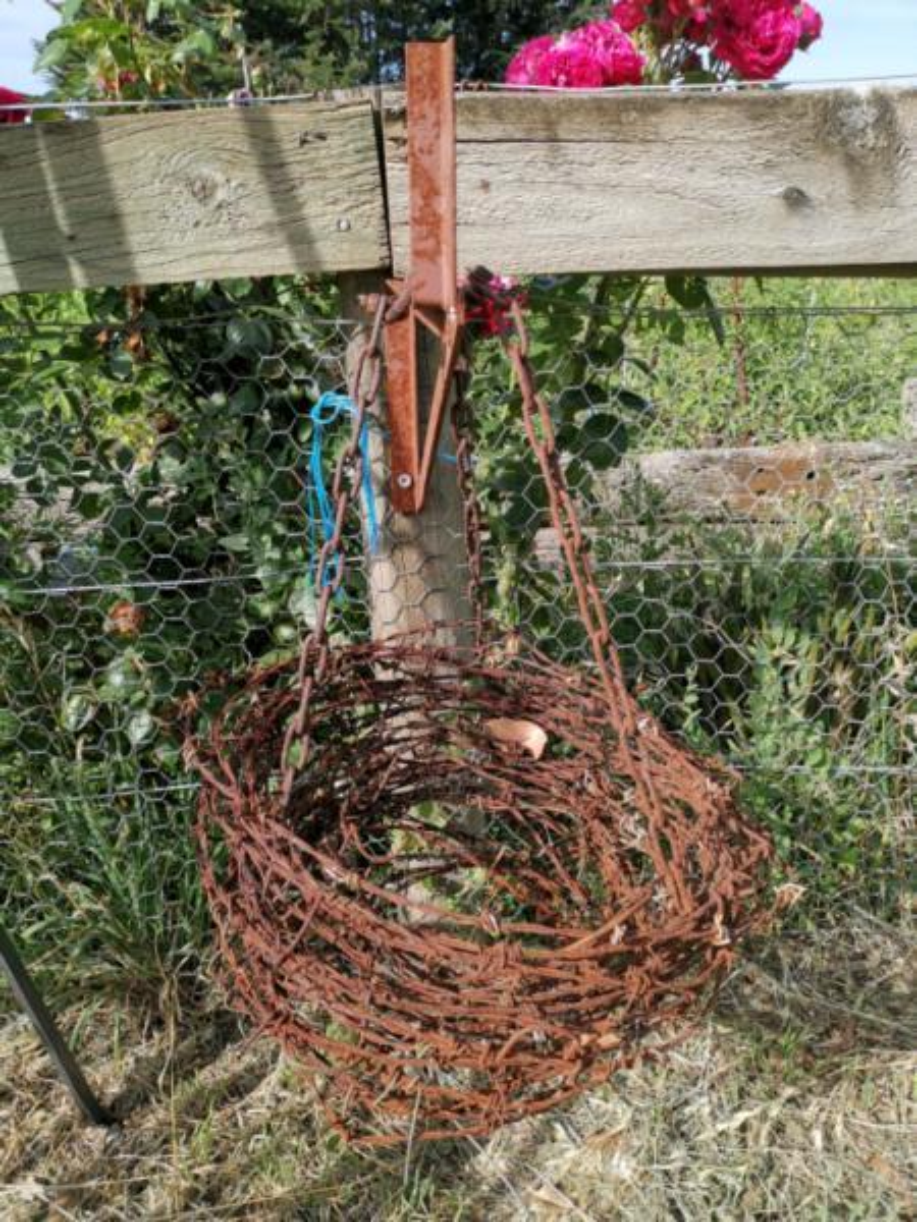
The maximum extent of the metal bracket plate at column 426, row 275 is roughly 0.39 m.
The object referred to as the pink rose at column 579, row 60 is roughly 0.12 m long.
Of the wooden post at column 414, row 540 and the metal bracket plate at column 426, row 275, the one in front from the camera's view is the metal bracket plate.
